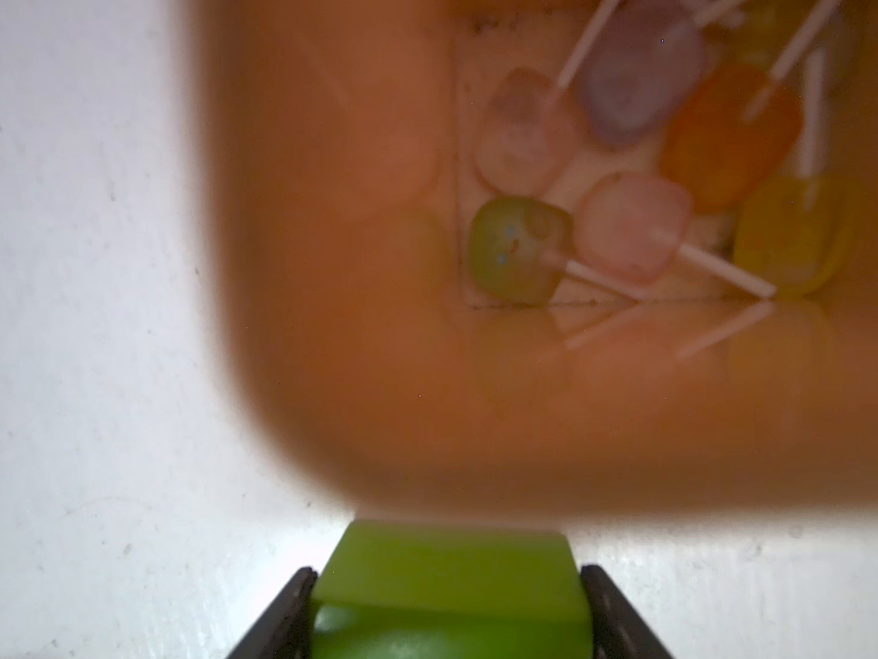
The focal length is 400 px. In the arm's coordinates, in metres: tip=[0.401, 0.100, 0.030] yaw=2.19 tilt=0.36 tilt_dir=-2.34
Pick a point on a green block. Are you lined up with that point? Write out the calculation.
Green block: pixel (453, 618)
Where the gripper would land: (459, 589)
Gap right in the picture ≈ 0.000 m
Gap up in the picture ≈ 0.006 m (measured in the arm's xy plane; from this camera angle, the point appears below the landing spot)
Picture right, in the arm's axes = (cos(yaw), sin(yaw)) = (cos(2.19), sin(2.19)) = (-0.580, 0.814)
Picture up, in the arm's axes = (-sin(yaw), cos(yaw)) = (-0.814, -0.580)
Move = gap right × picture right + gap up × picture up = 0.000 × (-0.580, 0.814) + 0.006 × (-0.814, -0.580) = (-0.005, -0.003) m
New position = tip + move = (0.401, 0.100) + (-0.005, -0.003) = (0.396, 0.097) m
Length of the move = √((-0.005)² + (-0.003)²) = 0.006 m
Lined up (within 0.02 m)? 0.006 < 0.02, so yes
